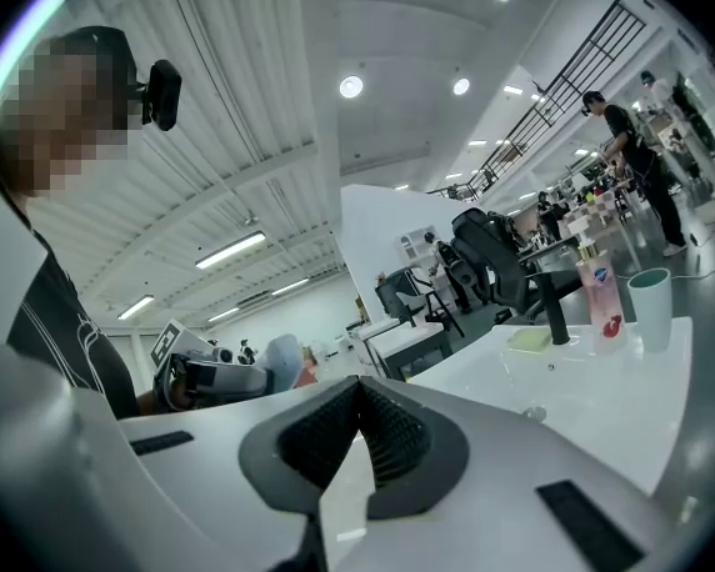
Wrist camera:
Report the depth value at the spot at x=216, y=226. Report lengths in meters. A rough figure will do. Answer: Approximately 2.4 m.
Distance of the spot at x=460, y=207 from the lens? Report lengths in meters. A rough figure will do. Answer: Approximately 4.6 m.
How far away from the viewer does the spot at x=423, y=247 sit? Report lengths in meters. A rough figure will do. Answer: Approximately 4.2 m.
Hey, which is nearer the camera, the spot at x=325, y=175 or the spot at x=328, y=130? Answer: The spot at x=328, y=130.
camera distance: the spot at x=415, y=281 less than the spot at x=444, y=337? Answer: No.
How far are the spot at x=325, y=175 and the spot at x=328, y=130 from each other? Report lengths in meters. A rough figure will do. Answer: Approximately 0.7 m.
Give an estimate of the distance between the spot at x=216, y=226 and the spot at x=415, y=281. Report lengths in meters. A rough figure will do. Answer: Approximately 3.2 m.
